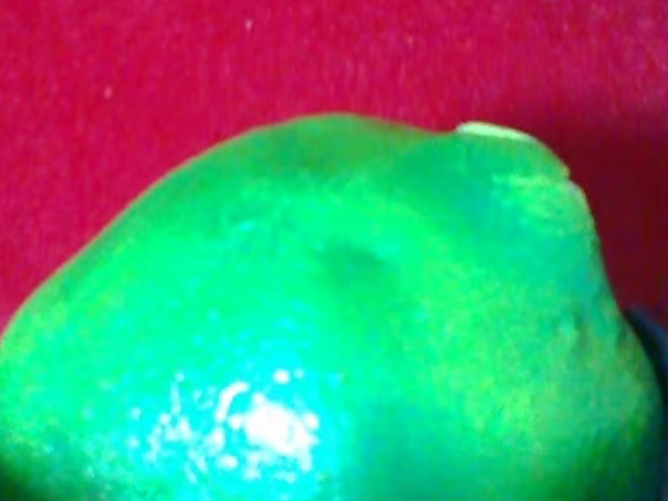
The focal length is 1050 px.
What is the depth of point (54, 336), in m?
0.091
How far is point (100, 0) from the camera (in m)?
0.188
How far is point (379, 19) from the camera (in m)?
0.187
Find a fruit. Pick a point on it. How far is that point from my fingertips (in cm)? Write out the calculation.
Where the fingertips would meet: at (265, 388), depth ≈ 12.0 cm
Fruit: at (307, 350), depth ≈ 8.2 cm
Forward = object depth - fingertip depth = 8.2 - 12.0 = -3.8 cm
Right of the fingertips ≈ 0.3 cm
Down from the fingertips ≈ -1.2 cm
Total distance = √(forward² + right² + down²) = √((-3.8)² + 0.3² + (-1.2)²) = 4.0 cm
